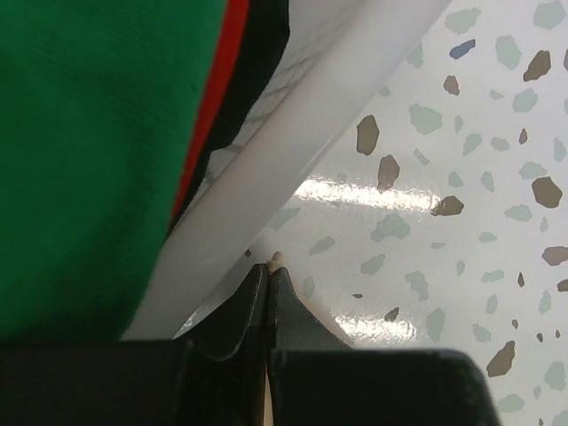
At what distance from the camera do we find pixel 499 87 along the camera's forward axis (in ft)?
0.615

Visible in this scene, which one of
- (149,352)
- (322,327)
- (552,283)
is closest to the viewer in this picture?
(149,352)

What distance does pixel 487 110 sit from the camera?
188mm

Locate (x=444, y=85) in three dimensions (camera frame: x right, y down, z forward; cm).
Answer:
(8.3, -7.0, 18.4)

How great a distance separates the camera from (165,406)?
0.101 feet

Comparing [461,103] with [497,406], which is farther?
[497,406]

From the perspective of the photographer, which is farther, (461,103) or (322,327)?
(461,103)

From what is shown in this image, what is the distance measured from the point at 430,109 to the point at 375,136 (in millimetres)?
34

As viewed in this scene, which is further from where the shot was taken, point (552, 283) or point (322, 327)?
point (552, 283)

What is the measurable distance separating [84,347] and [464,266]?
0.662 ft

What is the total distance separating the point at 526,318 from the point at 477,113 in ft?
0.407

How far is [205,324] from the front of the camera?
85 mm

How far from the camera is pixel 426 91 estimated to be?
18.3 cm

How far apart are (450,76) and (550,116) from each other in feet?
0.213

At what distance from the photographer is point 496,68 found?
18.6 cm

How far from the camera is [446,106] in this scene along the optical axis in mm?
185

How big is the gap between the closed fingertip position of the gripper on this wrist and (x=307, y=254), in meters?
0.039

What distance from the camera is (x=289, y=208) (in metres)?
0.180

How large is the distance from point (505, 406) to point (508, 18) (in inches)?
8.81

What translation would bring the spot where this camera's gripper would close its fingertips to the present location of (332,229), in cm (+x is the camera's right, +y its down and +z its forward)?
(3.1, -1.7, 3.5)

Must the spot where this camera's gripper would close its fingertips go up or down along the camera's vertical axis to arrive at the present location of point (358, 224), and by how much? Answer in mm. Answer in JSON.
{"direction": "up", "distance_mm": 20}

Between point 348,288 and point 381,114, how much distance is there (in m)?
0.094

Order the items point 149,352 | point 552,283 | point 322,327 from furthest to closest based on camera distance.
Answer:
point 552,283
point 322,327
point 149,352

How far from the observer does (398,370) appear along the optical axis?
3.2 centimetres

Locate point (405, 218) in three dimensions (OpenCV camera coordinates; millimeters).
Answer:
(63, 2, 188)

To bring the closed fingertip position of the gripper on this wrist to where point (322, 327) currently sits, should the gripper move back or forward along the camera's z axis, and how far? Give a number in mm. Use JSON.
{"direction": "back", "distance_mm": 63}

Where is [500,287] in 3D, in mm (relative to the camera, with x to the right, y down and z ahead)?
(123, 41, 199)
